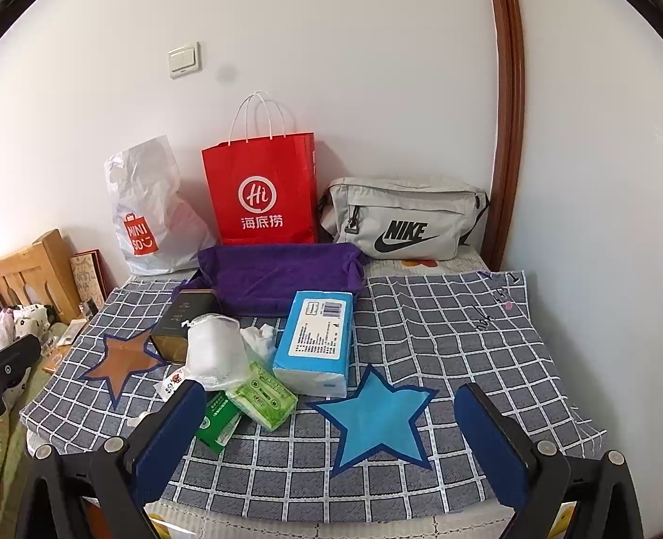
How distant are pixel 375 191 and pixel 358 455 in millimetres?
505

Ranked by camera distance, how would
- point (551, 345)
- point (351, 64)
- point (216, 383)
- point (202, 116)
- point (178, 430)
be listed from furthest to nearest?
point (202, 116) → point (351, 64) → point (551, 345) → point (216, 383) → point (178, 430)

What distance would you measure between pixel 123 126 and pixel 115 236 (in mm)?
367

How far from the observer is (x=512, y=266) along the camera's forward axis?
2.269 feet

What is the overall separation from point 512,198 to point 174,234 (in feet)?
2.753

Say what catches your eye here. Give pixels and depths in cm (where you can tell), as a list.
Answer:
- checked cloth (443, 328): 45.2 cm
- white mesh pouch (218, 354)
- blue tissue pack (318, 339): 37.1 cm

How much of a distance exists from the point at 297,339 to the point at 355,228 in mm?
335

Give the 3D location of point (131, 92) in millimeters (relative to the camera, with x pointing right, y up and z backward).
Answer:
(-547, 511, -556)

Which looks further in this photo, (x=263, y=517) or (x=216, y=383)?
(x=216, y=383)

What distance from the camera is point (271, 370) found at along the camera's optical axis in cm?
36.0

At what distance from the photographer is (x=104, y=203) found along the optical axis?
714mm

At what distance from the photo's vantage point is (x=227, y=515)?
21.4cm

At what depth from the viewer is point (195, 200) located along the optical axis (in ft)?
2.399

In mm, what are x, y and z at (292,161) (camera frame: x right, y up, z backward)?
(-80, 225, -573)

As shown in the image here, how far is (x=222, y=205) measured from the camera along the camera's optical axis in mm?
624

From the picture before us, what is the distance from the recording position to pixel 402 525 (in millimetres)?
205

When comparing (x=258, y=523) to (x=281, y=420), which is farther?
(x=281, y=420)

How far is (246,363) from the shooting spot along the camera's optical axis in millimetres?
331
